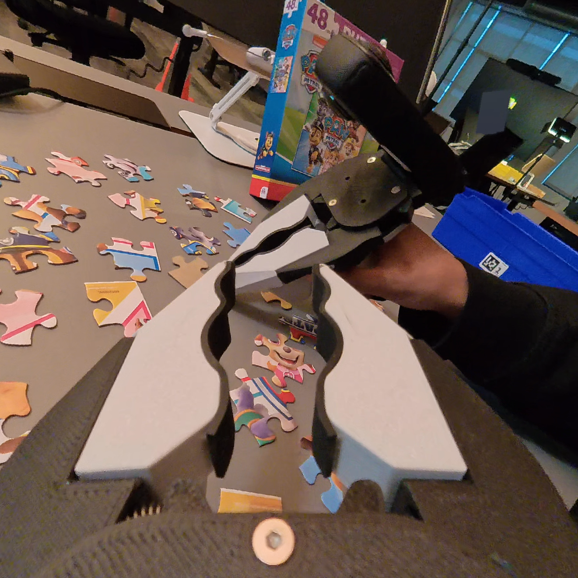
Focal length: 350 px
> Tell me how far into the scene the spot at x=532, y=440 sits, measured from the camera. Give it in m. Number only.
0.335
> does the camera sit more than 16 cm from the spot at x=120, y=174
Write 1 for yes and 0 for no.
1
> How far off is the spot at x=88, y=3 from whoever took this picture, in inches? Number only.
68.2
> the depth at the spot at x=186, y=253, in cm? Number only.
30.4
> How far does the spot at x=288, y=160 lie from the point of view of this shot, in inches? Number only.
17.1
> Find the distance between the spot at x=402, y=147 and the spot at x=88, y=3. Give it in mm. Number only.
2260
